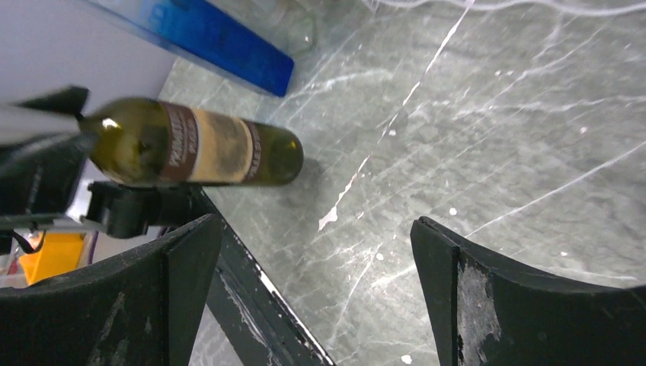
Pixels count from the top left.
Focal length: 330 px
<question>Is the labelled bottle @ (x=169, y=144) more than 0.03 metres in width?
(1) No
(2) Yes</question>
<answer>2</answer>
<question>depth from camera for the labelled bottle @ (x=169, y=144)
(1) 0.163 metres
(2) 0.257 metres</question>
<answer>2</answer>
